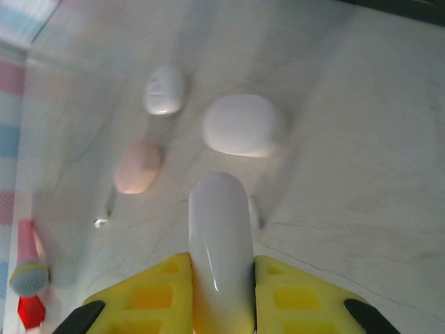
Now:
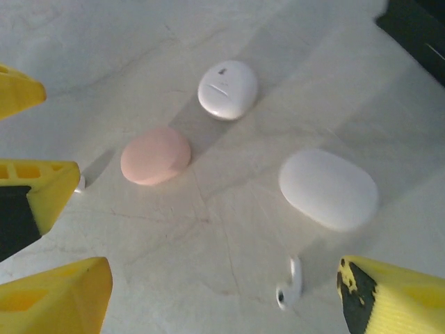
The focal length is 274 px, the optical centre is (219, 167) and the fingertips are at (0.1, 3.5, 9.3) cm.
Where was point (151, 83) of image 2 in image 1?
[126, 116]
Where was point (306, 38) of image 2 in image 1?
[206, 21]
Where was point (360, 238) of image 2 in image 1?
[293, 155]
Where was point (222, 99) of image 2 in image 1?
[160, 99]
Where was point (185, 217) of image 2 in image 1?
[171, 205]
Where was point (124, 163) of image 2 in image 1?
[117, 182]
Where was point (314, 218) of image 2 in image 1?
[246, 155]
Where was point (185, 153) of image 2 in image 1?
[152, 154]
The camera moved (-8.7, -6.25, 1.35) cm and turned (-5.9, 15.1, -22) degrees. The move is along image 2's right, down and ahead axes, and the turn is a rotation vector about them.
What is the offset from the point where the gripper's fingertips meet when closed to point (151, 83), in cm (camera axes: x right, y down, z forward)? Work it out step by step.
In image 1: (126, 116)
Lens distortion: small
With the camera's turn undone = (126, 116) rotated by (5.9, -15.1, 22) degrees = (70, 26)
Parallax in x = 70 − 151 = -81 px
Pixels from centre = 70 − 219 = -149 px
Depth = (focal length × move right − pixels from centre × move ahead) ÷ parallax = (274 × (-8.7) − (-149) × 1.35) ÷ (-81) = (-2383.8 − (-201.15)) ÷ (-81) = -2182.65 ÷ (-81) = 26.9 cm
Right of the camera = (x − centre x) × depth ÷ focal length = (151 − 219) × 26.9 ÷ 274 = -6.7 cm
Down from the camera = (y − centre y) × depth ÷ focal length = (83 − 167) × 26.9 ÷ 274 = -8.2 cm
From the fingertips = (right, down, depth) − fingertips = (-6.7, -8.2, 26.9) − (0.1, 3.5, 9.3) = (-6.8, -11.7, 17.6) cm
If I closed now, would that point be between the fingertips? no
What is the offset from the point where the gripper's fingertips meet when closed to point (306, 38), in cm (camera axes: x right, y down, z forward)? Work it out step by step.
In image 1: (206, 21)
Lens distortion: small
With the camera's turn undone = (206, 21) rotated by (5.9, -15.1, 22) degrees = (197, -28)
Parallax in x = 197 − 306 = -109 px
Pixels from centre = 197 − 219 = -22 px
Depth = (focal length × move right − pixels from centre × move ahead) ÷ parallax = (274 × (-8.7) − (-22) × 1.35) ÷ (-109) = (-2383.8 − (-29.7)) ÷ (-109) = -2354.1 ÷ (-109) = 21.6 cm
Right of the camera = (x − centre x) × depth ÷ focal length = (306 − 219) × 21.6 ÷ 274 = 6.9 cm
Down from the camera = (y − centre y) × depth ÷ focal length = (38 − 167) × 21.6 ÷ 274 = -10.2 cm
From the fingertips = (right, down, depth) − fingertips = (6.9, -10.2, 21.6) − (0.1, 3.5, 9.3) = (6.8, -13.7, 12.3) cm
If I closed now, would that point be between the fingertips? no
